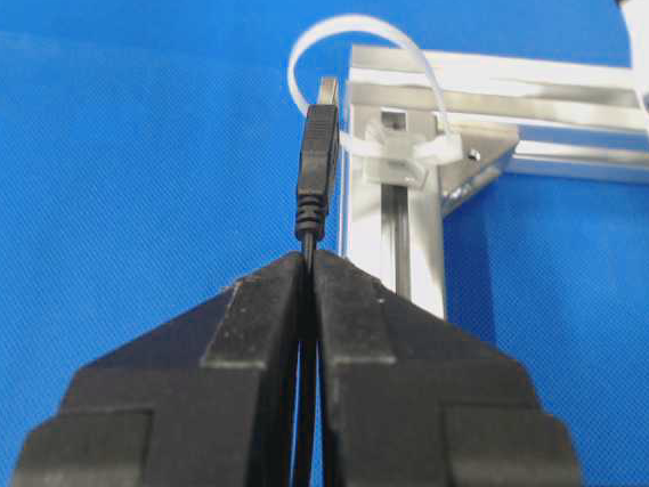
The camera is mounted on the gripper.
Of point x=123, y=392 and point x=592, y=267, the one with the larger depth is point x=592, y=267.
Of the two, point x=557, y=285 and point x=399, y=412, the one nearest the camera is point x=399, y=412.
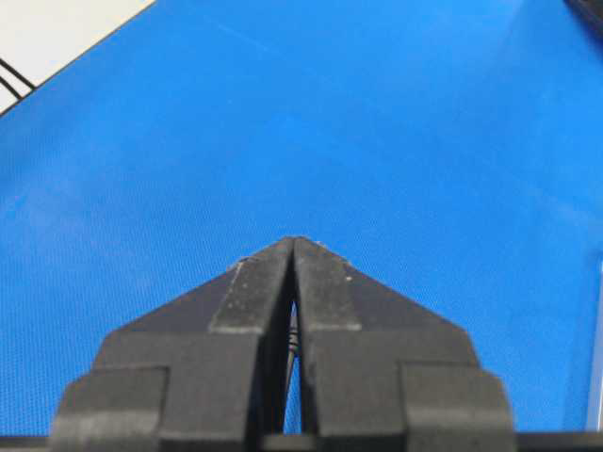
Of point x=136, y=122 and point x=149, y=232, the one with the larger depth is point x=136, y=122.
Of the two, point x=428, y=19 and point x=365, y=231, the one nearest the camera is point x=365, y=231.
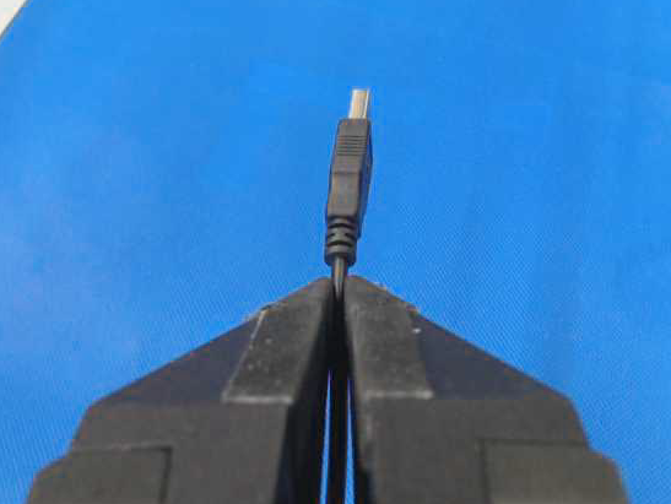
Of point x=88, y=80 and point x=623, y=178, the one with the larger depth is point x=88, y=80.
